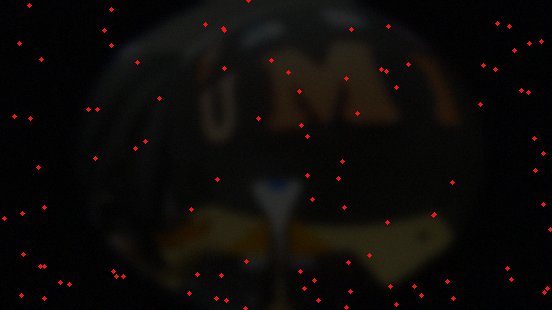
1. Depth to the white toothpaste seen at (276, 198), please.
about 14.1 cm
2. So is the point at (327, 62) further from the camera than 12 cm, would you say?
yes
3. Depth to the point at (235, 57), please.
about 42.7 cm
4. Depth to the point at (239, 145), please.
about 49.0 cm
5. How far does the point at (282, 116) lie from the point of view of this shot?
about 38.0 cm
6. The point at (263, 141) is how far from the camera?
about 43.4 cm
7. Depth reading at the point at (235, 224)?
about 49.5 cm
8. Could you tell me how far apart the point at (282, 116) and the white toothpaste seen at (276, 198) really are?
about 30.3 cm
